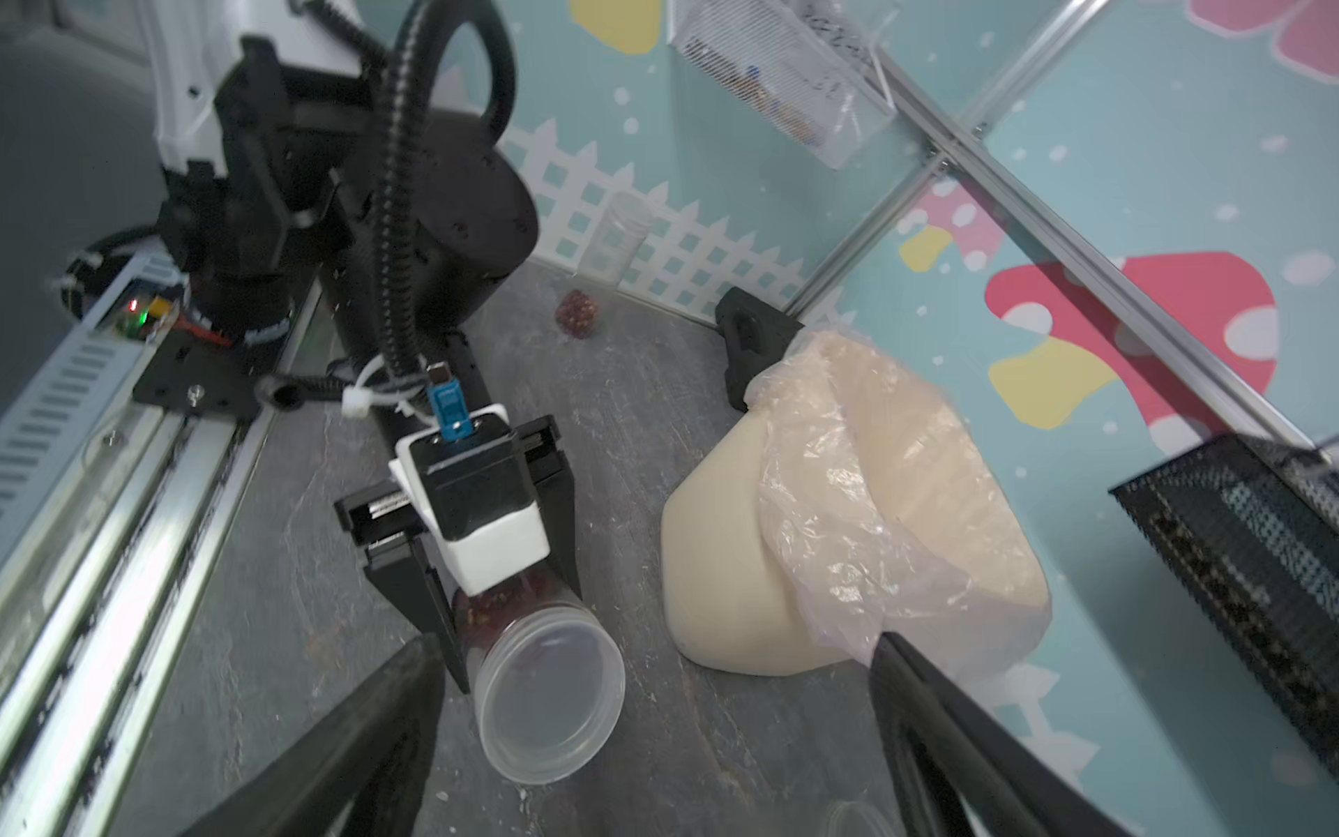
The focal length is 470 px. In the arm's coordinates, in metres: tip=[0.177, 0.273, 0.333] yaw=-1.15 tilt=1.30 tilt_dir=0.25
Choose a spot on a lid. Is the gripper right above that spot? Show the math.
Lid: pixel (550, 699)
Going straight down, the gripper lands at: (502, 767)
Gap right in the picture ≈ 0.012 m
Gap up in the picture ≈ 0.019 m
Picture right, in the arm's axes = (cos(yaw), sin(yaw)) = (cos(-1.15), sin(-1.15)) = (0.408, -0.913)
Picture up, in the arm's axes = (-sin(yaw), cos(yaw)) = (0.913, 0.408)
Move = gap right × picture right + gap up × picture up = 0.012 × (0.408, -0.913) + 0.019 × (0.913, 0.408) = (0.022, -0.003) m
New position = tip + move = (0.177, 0.273) + (0.022, -0.003) = (0.199, 0.270) m
Distance to move = √(0.022² + (-0.003)²) = 0.022 m
Lined up (within 0.02 m)? 0.022 ≥ 0.02, so no
